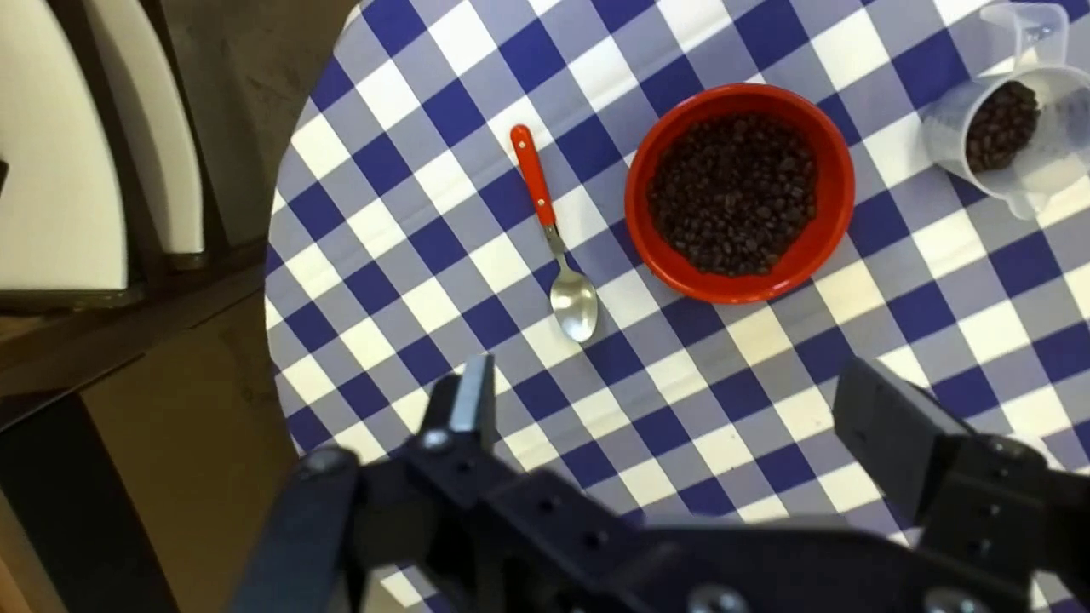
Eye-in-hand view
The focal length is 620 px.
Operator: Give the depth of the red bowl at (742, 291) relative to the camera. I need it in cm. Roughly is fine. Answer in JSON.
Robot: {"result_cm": 49}
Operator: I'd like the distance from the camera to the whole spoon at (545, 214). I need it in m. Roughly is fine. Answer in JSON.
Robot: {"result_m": 0.54}
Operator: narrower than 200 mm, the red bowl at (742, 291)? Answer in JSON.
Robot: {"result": true}
